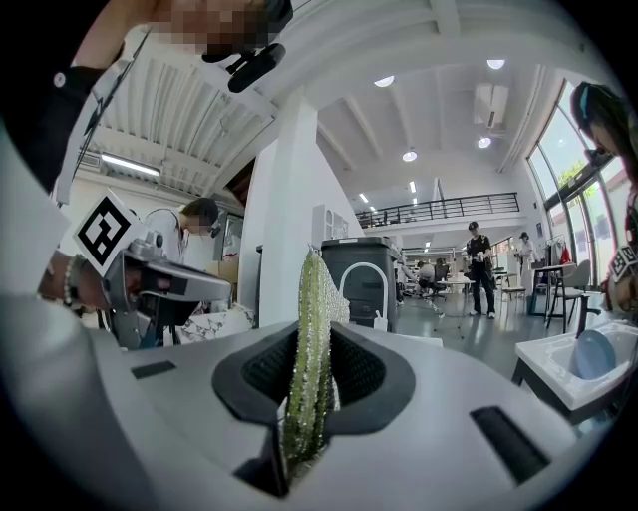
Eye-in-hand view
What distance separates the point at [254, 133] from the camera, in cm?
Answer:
148.8 cm
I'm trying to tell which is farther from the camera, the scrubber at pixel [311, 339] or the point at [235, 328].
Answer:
the point at [235, 328]
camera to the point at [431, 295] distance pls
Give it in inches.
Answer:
127.5 in
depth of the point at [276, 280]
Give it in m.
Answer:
0.795 m
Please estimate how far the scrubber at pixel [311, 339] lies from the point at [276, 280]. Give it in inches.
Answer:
30.1 in
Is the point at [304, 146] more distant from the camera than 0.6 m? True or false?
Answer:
true
